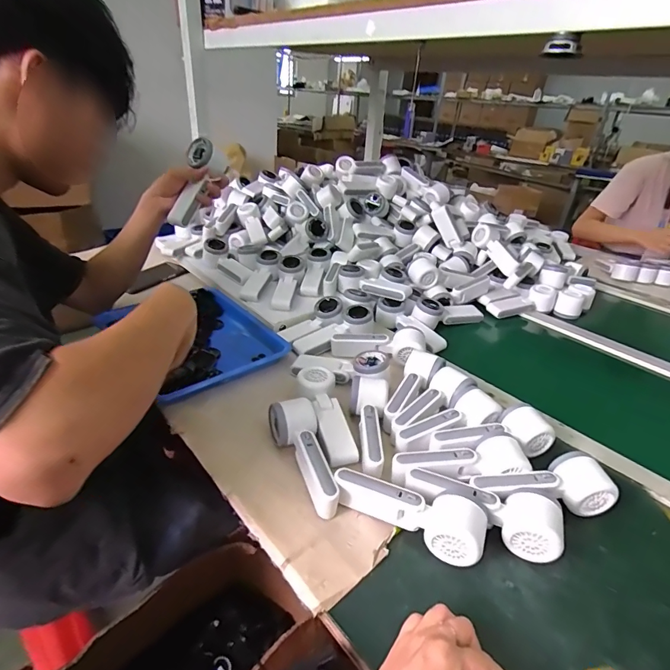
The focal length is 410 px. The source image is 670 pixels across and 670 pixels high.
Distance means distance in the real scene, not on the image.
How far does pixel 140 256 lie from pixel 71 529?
499 millimetres

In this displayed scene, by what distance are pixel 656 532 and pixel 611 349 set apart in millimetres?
476

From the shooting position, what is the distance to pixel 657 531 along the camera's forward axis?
476mm

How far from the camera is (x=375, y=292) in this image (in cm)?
87.4

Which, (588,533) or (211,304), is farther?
(211,304)

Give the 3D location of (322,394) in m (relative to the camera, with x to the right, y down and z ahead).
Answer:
(-0.019, 0.088, 0.599)

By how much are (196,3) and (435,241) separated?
0.90m

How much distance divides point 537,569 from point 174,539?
1.729 feet

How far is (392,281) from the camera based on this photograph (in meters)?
0.91

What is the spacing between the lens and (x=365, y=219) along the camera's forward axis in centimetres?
110.1

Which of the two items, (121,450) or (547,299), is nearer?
(121,450)

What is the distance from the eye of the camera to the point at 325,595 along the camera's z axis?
39.4 centimetres

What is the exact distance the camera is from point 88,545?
1.813 feet

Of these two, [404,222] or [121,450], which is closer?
[121,450]

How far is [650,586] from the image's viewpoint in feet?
1.39

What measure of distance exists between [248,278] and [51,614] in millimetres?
652

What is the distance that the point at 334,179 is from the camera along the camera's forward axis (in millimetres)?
1242

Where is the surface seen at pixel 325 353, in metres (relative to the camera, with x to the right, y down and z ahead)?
(-0.017, 0.034, 0.757)

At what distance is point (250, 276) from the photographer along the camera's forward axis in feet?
2.96

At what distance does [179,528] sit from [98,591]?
0.13 meters

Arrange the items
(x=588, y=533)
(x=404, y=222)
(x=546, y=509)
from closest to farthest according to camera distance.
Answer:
(x=546, y=509) → (x=588, y=533) → (x=404, y=222)

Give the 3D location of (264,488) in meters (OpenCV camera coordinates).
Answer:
(-0.088, 0.191, 0.507)

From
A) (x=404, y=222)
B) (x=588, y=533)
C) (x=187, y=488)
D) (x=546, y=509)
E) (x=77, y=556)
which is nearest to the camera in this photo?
(x=546, y=509)
